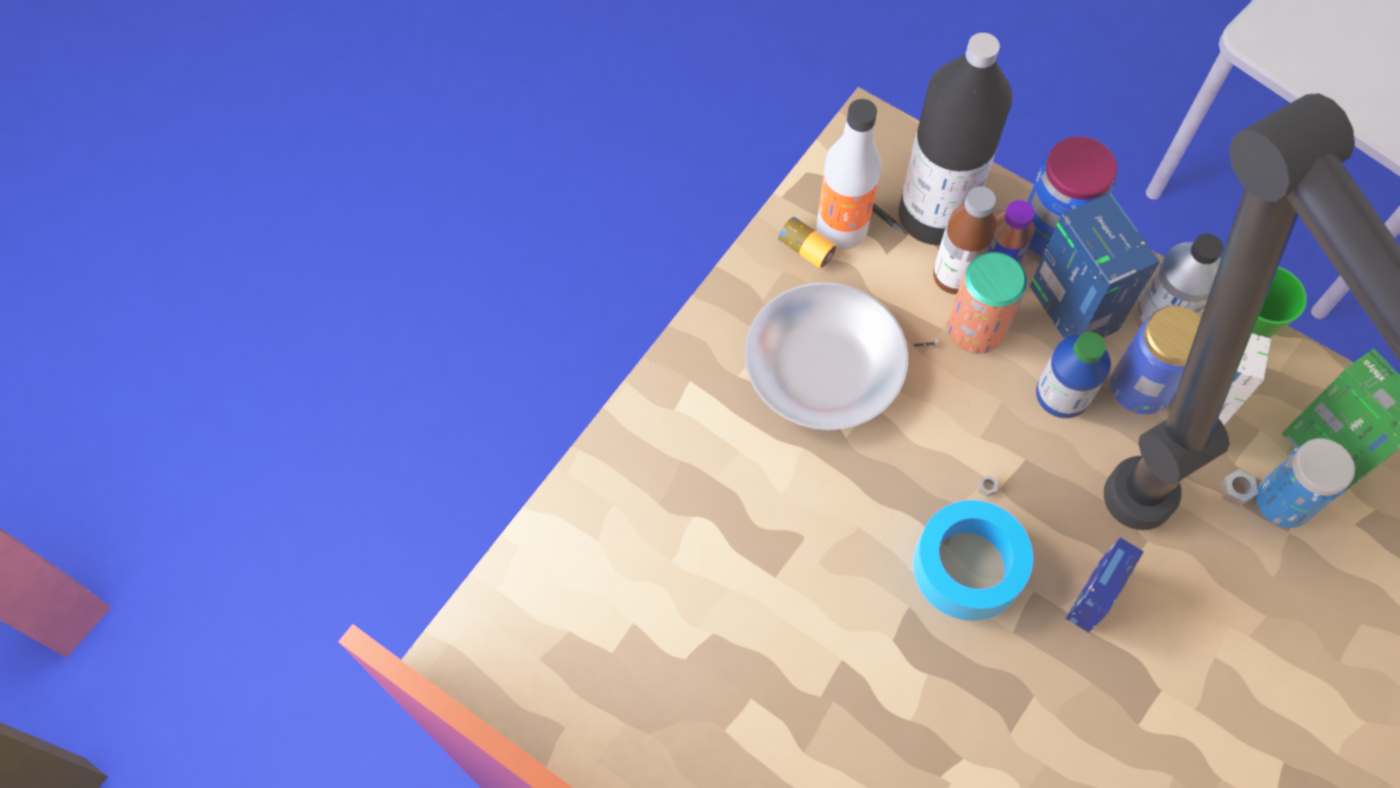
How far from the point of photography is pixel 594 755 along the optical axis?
138.0 centimetres

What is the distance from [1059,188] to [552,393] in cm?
124.3

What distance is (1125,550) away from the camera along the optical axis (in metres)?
1.384

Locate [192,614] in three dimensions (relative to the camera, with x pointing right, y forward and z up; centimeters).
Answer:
(-86.5, 235.7, -37.6)

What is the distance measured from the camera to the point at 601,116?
2.776 m

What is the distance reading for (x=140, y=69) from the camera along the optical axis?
9.273 feet

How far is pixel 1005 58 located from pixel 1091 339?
1.552m

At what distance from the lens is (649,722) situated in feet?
4.572

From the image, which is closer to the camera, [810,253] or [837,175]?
[837,175]

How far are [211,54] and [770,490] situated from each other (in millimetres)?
1903

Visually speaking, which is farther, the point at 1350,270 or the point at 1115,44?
the point at 1115,44

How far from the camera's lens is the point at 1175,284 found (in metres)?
1.472

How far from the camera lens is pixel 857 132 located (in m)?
1.432

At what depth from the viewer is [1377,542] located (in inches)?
57.87

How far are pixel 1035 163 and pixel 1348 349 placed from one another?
67.6cm

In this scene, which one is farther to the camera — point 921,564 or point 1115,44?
point 1115,44

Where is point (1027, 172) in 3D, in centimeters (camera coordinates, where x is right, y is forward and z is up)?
(64.4, 271.9, 43.6)
